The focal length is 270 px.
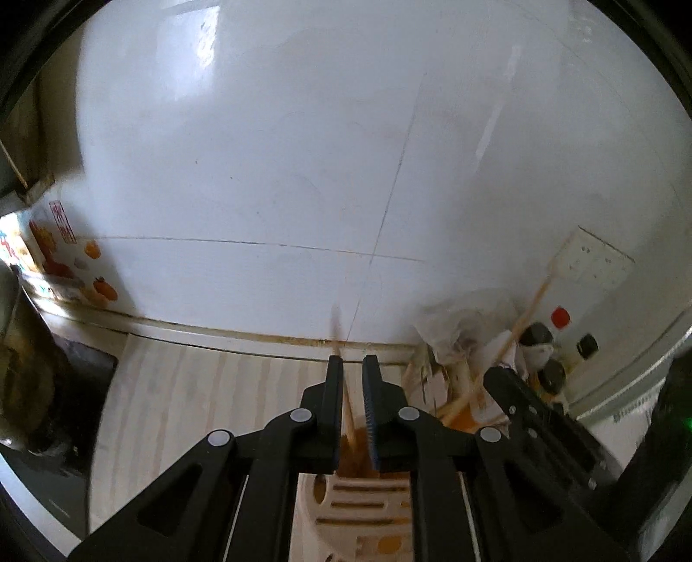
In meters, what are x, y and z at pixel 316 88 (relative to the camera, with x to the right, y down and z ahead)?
(-0.023, -0.156, 0.154)

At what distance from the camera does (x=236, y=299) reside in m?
0.341

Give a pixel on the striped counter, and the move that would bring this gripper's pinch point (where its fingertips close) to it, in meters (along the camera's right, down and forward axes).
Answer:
(195,381), offset (-0.254, 0.110, 0.241)

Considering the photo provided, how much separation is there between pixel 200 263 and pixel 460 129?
31.7cm

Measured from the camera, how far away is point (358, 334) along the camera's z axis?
0.408m

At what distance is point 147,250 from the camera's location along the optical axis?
0.873 feet

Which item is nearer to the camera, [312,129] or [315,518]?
[315,518]

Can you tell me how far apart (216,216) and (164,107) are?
12.9 centimetres

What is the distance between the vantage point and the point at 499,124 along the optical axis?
0.167 m

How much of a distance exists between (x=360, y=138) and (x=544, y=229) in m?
0.244

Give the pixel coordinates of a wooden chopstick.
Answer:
(348, 407)

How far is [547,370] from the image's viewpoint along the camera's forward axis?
0.299 m

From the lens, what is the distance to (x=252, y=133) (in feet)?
0.589

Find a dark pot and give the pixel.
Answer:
(26, 372)

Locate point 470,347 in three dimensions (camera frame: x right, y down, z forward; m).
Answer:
(0.172, 0.074, 0.335)

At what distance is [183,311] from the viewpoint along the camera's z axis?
0.361m

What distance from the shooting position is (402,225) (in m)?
0.257

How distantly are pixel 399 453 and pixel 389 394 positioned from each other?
1.09 inches

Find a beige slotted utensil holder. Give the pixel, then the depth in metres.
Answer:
(350, 510), 0.149 metres

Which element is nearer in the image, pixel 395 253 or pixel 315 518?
pixel 315 518

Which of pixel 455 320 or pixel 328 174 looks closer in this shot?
pixel 328 174
